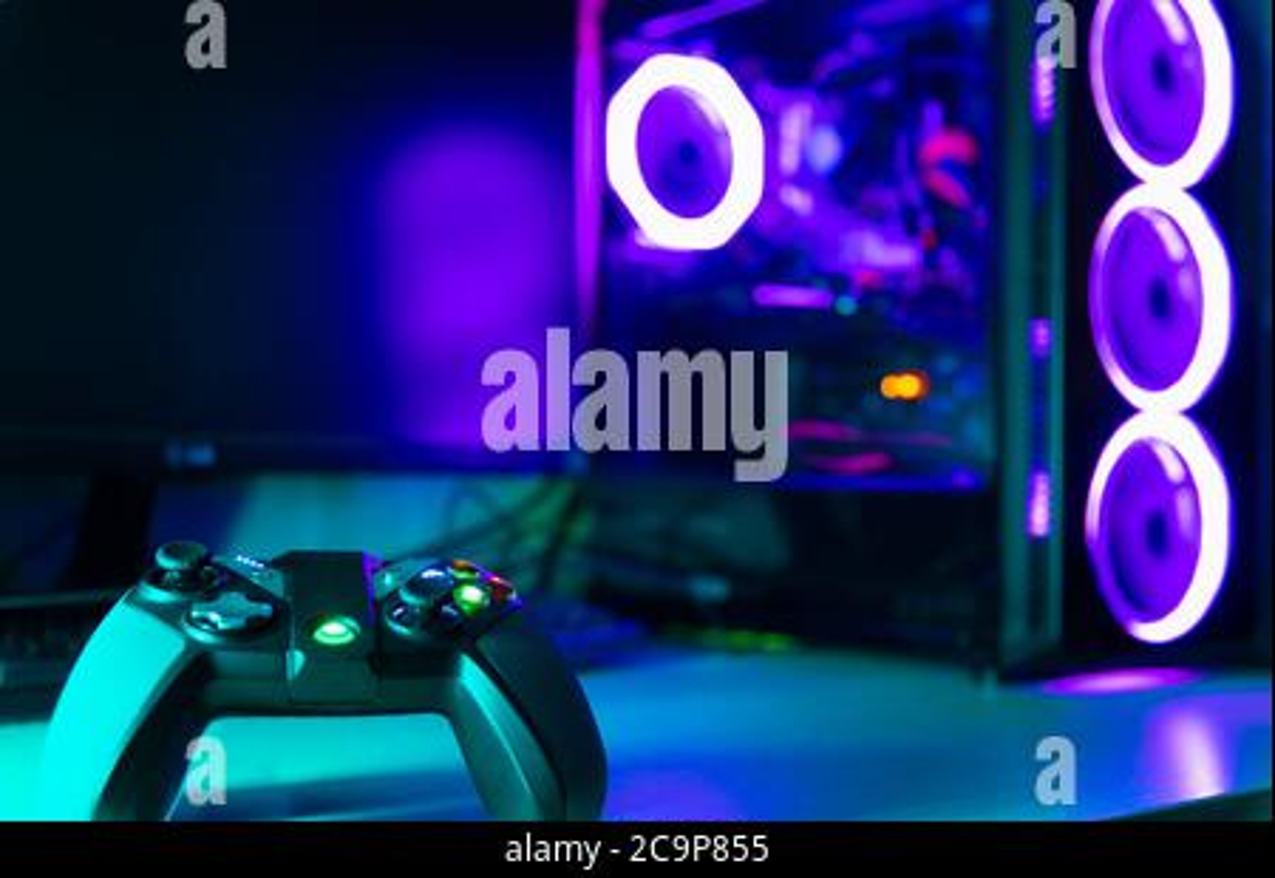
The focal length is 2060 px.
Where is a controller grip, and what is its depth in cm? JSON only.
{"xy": [123, 723], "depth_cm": 57.2}
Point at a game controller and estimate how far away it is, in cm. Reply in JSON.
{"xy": [318, 669], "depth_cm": 58.0}
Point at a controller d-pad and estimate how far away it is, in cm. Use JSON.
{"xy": [230, 616], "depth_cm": 58.0}
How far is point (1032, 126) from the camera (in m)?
0.800
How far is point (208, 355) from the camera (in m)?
0.859
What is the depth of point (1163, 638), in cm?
86.4
